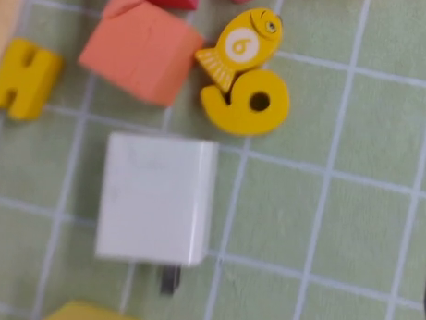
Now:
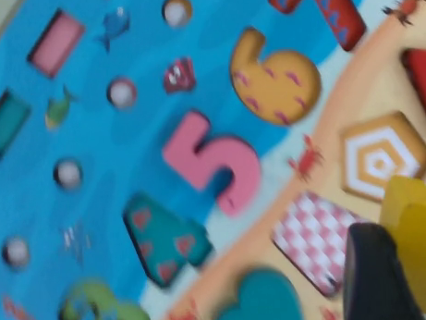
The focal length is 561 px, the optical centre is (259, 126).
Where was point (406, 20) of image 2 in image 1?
out of view
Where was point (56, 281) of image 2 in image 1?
out of view
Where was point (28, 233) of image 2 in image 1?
out of view
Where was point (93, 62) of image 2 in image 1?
out of view
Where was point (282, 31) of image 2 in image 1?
out of view
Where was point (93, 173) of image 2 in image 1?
out of view
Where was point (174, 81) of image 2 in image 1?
out of view
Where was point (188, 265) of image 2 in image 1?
out of view
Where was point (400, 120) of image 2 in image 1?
out of view
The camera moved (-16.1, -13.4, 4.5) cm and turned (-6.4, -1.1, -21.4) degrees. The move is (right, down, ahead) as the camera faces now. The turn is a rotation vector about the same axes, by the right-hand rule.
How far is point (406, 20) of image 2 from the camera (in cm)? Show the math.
In image 1: out of view, so can't triangulate
Depth by eye ≈ 21.5 cm
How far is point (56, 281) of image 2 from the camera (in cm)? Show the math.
In image 1: out of view, so can't triangulate
Depth by eye ≈ 23.9 cm
